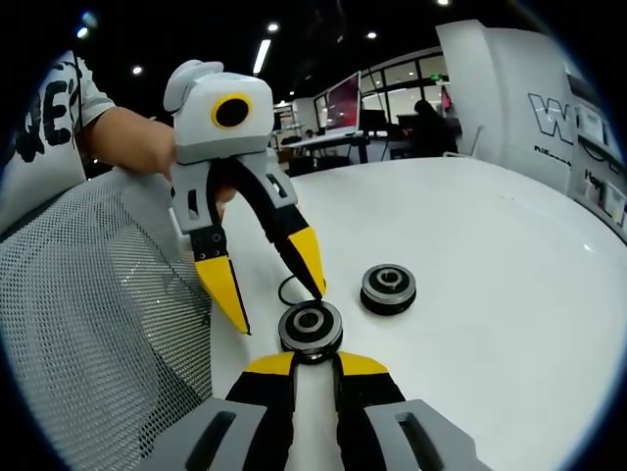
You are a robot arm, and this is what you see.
Question: Tell me how far into the scene pixel (182,147) sits, measured from the camera. (Unit: mm)
Answer: 104

Question: What's the distance to pixel (475,266) from the camera position (mm)?
Answer: 165

Question: camera-to-pixel (438,159) minus camera-to-pixel (355,75) (mm)?
Answer: 194

Question: Judging from the image, how far is pixel (438,159) from pixel (355,75) (mm)?
Answer: 489

